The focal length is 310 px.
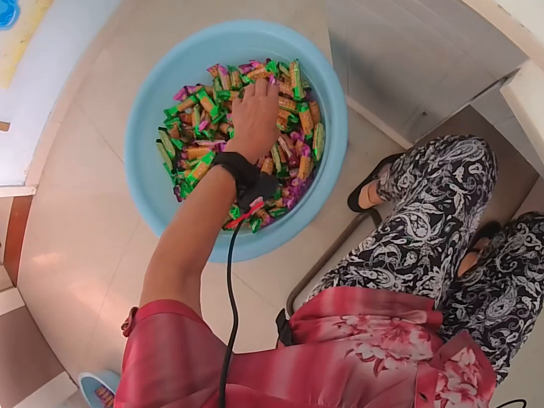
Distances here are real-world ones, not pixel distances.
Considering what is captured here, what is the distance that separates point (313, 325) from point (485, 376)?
305mm

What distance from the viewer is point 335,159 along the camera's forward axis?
48.6cm

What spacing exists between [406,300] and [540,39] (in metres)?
0.374

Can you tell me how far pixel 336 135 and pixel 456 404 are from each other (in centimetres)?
42.7

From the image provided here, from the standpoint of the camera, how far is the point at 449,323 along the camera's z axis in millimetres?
430

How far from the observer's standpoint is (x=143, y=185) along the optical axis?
23.28 inches

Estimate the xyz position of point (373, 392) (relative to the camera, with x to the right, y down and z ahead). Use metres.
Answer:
(0.086, 0.181, 0.240)

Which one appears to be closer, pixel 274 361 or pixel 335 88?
pixel 274 361

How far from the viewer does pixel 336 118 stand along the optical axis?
48.9 centimetres

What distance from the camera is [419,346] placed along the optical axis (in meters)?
0.348

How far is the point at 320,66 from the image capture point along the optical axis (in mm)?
486

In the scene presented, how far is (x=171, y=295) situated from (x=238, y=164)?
0.688ft

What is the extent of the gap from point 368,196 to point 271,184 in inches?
16.59

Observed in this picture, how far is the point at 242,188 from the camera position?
0.439m

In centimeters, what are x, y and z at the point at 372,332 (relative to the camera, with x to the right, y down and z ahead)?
(13.0, 17.7, 37.4)

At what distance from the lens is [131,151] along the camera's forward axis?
1.938 ft

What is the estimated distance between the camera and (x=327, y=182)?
0.495 metres

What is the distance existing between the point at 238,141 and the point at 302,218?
170mm

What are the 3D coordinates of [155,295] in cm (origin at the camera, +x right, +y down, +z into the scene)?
(-13.5, 9.8, 31.5)
